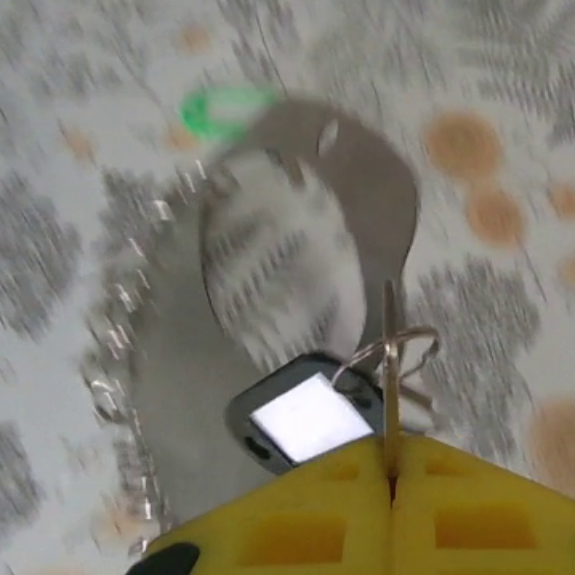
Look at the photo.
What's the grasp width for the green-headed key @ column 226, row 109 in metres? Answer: 0.034m
